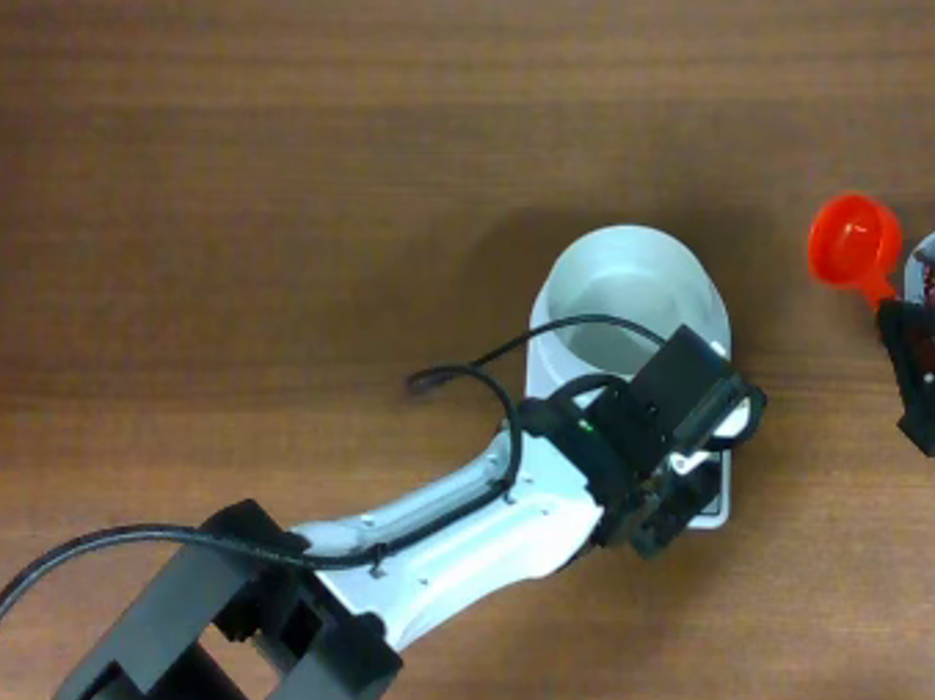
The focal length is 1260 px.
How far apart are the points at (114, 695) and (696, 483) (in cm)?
42.4
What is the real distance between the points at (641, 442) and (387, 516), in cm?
20.3
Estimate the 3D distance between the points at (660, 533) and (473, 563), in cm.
29.5
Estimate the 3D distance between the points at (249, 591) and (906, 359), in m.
0.410
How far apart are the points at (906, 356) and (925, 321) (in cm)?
2.3
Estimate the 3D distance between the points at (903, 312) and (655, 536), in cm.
21.1
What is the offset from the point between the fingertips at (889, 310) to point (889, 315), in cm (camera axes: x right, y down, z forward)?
-0.1, 0.3, -0.5
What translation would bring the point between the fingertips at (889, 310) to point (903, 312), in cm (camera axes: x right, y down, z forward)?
0.5, 0.2, -1.2
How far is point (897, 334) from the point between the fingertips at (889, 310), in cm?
2.0
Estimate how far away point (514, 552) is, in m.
0.565
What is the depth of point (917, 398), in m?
0.713
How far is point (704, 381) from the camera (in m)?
0.685
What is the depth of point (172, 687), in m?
0.480
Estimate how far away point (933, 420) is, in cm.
67.1
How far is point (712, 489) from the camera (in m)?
0.804
